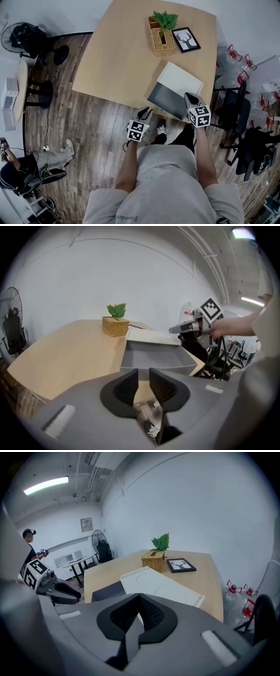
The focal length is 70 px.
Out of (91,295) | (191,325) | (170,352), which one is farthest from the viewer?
(91,295)

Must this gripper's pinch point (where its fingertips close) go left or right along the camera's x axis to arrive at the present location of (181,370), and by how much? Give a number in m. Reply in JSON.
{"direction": "right", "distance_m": 0.119}

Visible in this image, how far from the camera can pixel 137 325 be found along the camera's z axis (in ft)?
2.589

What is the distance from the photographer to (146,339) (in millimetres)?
262

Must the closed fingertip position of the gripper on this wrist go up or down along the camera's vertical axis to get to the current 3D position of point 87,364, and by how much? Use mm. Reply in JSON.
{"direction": "down", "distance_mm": 36}

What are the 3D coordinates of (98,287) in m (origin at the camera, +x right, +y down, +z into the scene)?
(-0.569, -0.688, 0.672)

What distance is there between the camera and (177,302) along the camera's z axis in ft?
3.901

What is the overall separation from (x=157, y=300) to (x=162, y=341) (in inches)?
40.71

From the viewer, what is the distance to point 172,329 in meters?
0.227

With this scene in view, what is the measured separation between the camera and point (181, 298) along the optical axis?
1.176 m

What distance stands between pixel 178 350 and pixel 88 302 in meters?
1.128

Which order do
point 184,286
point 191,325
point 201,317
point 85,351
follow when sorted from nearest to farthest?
point 201,317
point 191,325
point 85,351
point 184,286

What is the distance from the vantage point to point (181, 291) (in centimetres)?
110.7

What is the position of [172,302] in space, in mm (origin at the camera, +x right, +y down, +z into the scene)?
(622, -700, 1140)

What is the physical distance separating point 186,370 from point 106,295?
1099 millimetres

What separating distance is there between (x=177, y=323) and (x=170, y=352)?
4.509 ft

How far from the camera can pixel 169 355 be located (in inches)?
10.96

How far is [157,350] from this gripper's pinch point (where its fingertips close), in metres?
0.186

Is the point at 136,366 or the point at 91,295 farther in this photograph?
the point at 91,295

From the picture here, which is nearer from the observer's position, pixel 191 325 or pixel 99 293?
pixel 191 325

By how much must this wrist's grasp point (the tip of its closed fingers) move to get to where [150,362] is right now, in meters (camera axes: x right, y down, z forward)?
(0.030, 0.040, 0.126)

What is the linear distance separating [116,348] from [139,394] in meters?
0.213

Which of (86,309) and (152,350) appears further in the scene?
(86,309)

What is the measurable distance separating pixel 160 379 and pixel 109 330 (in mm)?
431

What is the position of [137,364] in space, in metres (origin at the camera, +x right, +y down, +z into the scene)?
(-0.011, 0.094, 0.221)

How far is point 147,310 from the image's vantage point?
1045mm

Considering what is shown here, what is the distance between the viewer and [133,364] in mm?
219
